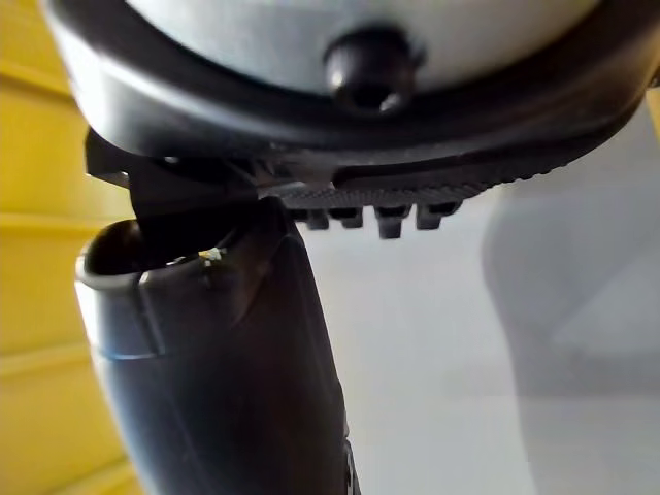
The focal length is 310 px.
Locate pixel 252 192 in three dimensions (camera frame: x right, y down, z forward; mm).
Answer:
(-18, -13, 68)

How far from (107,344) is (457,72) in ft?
0.259

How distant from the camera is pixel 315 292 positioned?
0.077 meters

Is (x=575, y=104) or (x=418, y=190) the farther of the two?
(x=418, y=190)

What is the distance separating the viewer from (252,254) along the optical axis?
0.204ft

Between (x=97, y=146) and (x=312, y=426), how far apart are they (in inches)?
3.08

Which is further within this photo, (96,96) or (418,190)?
(418,190)

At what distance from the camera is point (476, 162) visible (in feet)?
0.238

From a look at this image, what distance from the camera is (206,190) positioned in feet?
0.212

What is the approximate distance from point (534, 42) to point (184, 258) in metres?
0.071

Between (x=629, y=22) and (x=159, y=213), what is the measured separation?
3.61 inches

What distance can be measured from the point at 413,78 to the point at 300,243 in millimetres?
41

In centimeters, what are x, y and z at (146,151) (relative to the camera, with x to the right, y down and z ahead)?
(-3.9, -2.1, 6.4)

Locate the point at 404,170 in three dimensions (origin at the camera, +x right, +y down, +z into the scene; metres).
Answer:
(0.017, -0.019, 0.075)

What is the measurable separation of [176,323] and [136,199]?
0.028 meters

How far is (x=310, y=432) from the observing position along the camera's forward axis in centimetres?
7.1

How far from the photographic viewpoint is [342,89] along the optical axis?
0.051 meters

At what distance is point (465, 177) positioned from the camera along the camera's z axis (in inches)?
3.00

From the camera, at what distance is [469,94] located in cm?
5.7

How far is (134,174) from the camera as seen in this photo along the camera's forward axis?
0.065 metres

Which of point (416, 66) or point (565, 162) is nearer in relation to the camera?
point (416, 66)
